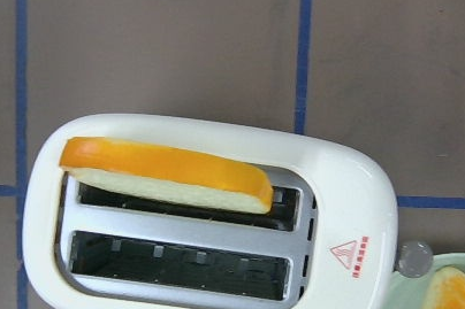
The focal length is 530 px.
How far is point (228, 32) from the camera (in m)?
0.462
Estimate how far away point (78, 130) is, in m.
0.314
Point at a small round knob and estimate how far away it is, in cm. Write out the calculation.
Location: (413, 259)
Endpoints: (414, 241), (414, 277)
Size in the image = 277 - 241 = 36 px
True size ~ 2.2 cm
Depth = focal length * true size / size in the image = 530 * 2.2 / 36 = 32.4 cm
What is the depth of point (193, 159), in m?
0.236
